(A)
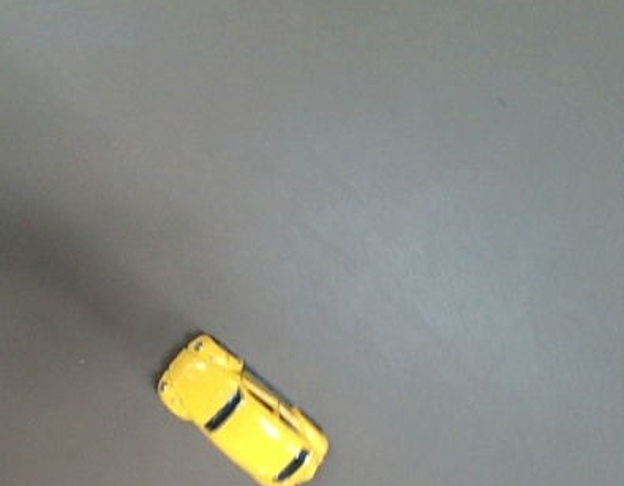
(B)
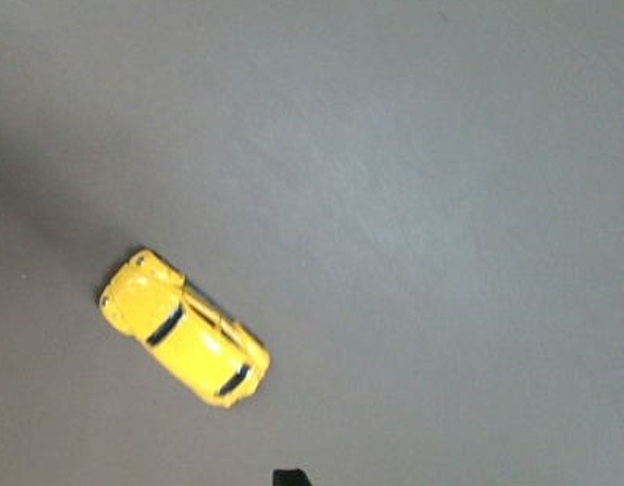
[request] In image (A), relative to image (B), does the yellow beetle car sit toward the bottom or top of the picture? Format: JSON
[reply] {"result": "bottom"}
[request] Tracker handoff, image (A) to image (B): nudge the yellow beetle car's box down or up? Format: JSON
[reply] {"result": "up"}
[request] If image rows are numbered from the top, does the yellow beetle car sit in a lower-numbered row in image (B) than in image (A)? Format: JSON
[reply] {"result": "yes"}
